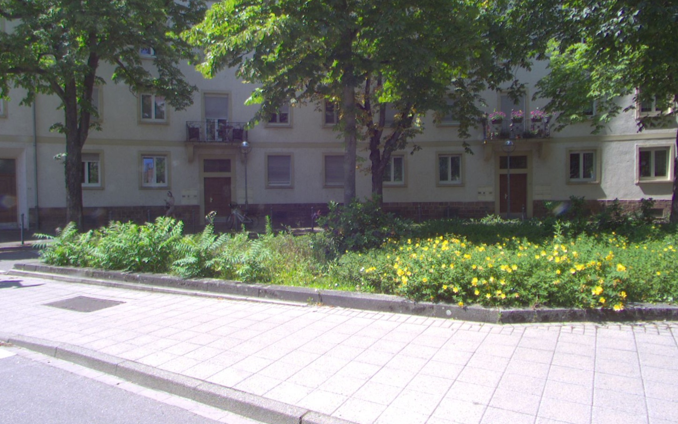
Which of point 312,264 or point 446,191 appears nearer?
point 312,264

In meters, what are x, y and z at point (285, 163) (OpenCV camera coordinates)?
(-2.81, -2.43, 24.01)

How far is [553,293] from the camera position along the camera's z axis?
5.03m

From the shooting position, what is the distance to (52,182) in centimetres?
1998

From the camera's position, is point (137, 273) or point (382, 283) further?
point (137, 273)

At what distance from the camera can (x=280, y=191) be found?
78.2ft

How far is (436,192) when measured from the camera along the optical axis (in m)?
24.6

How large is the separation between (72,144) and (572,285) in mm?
17840

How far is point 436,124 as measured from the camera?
24.4 metres

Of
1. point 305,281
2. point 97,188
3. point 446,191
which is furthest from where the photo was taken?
point 446,191

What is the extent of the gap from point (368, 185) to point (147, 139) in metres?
11.4

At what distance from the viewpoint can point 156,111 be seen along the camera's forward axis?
72.8 ft

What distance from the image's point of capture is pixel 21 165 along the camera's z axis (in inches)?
773

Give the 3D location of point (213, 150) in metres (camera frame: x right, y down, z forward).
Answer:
(-6.32, -3.01, 22.86)

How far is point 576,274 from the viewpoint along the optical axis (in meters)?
5.03

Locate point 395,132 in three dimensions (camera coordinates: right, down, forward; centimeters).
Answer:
(241, -329, 1995)

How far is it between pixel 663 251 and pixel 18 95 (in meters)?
23.0

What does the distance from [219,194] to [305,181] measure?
447 cm

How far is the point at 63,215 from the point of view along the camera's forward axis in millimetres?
20185

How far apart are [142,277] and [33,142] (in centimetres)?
1618

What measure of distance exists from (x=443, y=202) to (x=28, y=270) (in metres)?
19.5

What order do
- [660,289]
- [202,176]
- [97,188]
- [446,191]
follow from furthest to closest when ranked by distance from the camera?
1. [446,191]
2. [202,176]
3. [97,188]
4. [660,289]

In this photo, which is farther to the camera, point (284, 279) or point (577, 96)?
point (577, 96)
